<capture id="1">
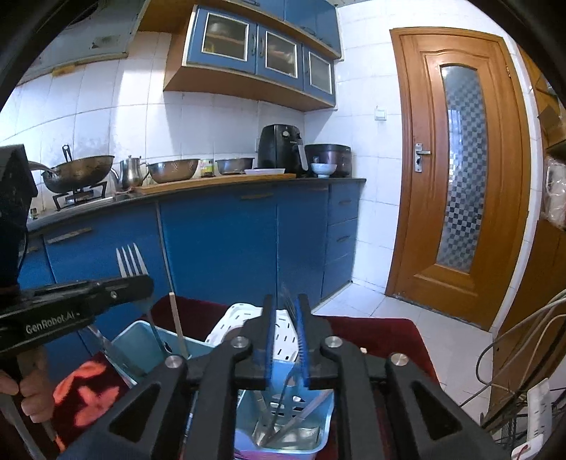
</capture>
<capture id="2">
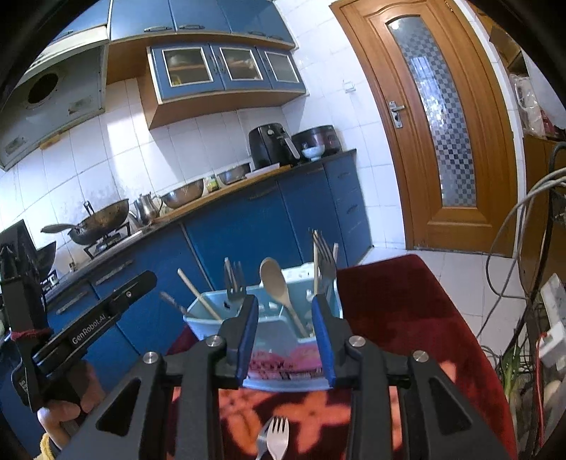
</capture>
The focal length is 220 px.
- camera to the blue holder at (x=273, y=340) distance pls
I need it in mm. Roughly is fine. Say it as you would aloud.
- two hundred twelve millimetres
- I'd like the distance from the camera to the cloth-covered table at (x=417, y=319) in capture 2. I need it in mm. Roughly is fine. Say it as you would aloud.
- two hundred eighty-five millimetres
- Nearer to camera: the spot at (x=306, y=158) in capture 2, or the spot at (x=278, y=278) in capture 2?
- the spot at (x=278, y=278) in capture 2
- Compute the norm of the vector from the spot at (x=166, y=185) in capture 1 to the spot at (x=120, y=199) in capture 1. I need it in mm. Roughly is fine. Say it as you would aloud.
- one hundred forty-one millimetres
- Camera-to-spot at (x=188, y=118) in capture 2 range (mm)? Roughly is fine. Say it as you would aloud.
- one thousand ninety-eight millimetres
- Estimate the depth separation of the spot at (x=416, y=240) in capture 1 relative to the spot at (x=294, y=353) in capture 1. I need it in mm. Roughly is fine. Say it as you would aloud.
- nine hundred seventy-nine millimetres
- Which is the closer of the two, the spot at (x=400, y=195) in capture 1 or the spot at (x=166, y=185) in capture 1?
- the spot at (x=166, y=185) in capture 1
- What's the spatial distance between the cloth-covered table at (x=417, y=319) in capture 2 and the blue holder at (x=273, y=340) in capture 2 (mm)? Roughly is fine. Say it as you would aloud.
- two hundred thirty-eight millimetres
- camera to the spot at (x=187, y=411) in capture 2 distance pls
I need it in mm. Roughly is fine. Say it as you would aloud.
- forty-six millimetres
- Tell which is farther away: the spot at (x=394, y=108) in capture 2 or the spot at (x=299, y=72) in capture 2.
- the spot at (x=299, y=72) in capture 2
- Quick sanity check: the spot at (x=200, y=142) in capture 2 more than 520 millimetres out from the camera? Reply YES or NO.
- YES
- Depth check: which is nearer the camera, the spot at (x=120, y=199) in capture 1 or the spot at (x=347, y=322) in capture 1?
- the spot at (x=347, y=322) in capture 1
